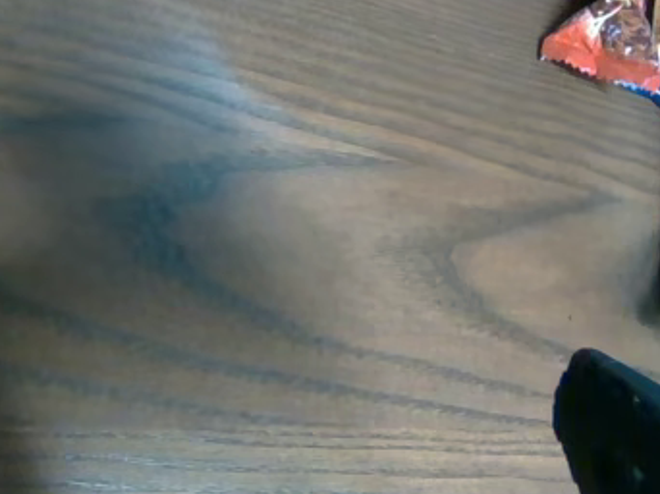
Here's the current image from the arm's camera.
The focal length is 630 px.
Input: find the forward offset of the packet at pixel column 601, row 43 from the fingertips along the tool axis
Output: ~209 millimeters
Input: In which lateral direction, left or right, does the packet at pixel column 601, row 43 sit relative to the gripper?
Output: right
